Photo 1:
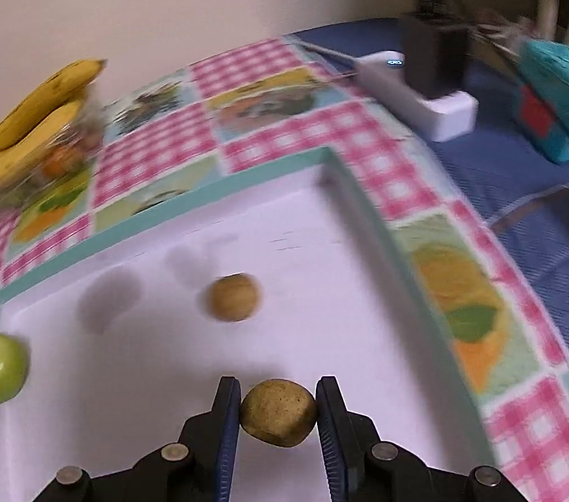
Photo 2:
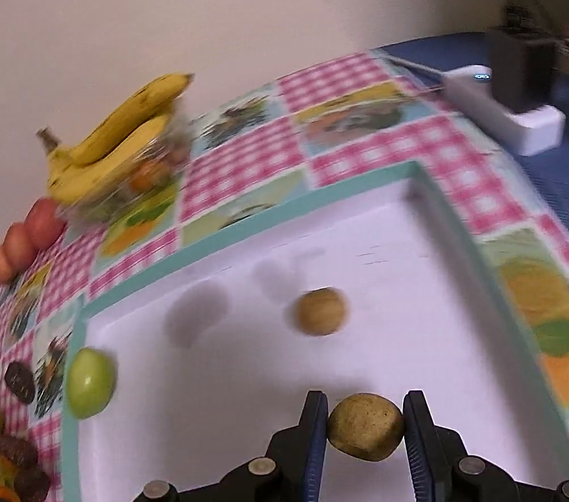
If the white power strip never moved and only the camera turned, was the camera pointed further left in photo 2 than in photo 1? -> Yes
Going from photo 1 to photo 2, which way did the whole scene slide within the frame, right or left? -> Right
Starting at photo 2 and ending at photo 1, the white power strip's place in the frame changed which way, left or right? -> Left
